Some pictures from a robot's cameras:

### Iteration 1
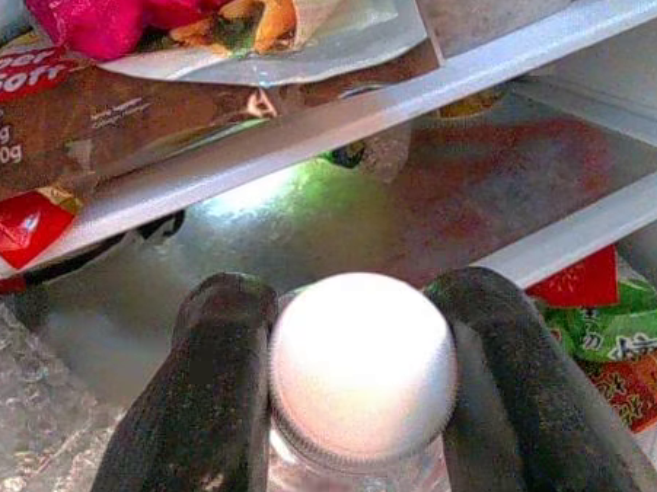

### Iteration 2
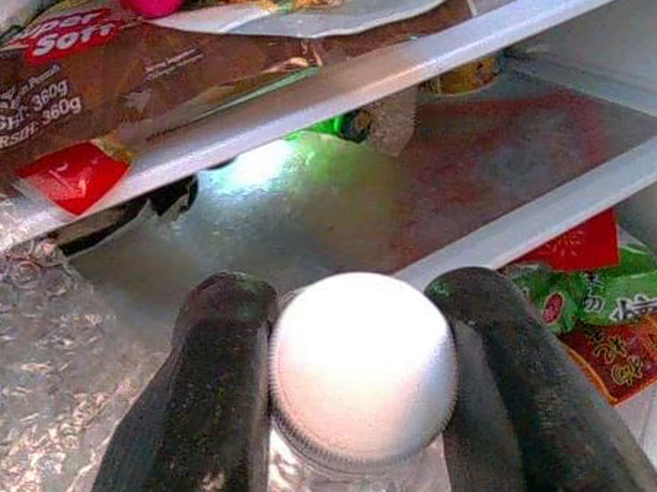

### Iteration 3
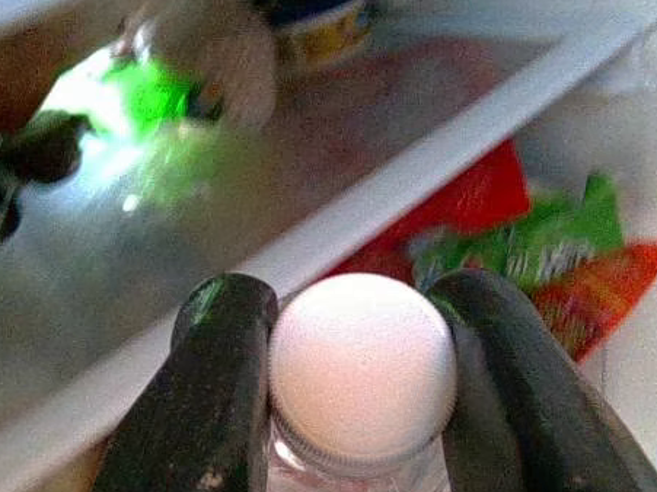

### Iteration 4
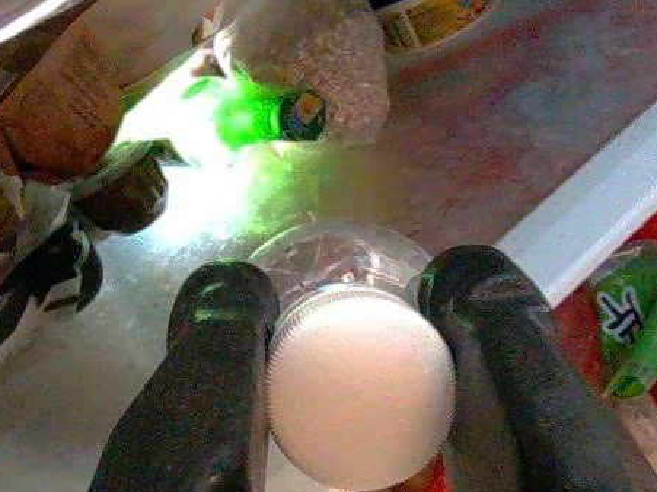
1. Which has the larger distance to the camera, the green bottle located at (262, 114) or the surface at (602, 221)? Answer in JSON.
{"result": "green bottle located at (262, 114)"}
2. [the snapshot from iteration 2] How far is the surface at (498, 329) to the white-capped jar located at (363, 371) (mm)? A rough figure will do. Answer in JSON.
{"result_mm": 19}
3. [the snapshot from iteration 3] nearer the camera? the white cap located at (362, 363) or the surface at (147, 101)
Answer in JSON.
{"result": "white cap located at (362, 363)"}
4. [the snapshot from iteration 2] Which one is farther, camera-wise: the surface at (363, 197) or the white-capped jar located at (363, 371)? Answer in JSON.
{"result": "surface at (363, 197)"}
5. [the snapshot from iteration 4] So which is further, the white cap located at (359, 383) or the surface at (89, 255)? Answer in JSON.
{"result": "surface at (89, 255)"}
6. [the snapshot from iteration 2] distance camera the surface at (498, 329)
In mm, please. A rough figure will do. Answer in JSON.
{"result_mm": 77}
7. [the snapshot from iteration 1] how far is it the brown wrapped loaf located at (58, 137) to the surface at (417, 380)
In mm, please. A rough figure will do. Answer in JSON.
{"result_mm": 162}
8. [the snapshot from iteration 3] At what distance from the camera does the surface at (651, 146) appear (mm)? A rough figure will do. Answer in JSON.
{"result_mm": 336}
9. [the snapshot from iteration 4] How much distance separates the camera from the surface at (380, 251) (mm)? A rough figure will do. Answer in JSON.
{"result_mm": 123}
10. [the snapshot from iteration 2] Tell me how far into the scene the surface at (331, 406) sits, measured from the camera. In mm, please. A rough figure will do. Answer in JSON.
{"result_mm": 80}
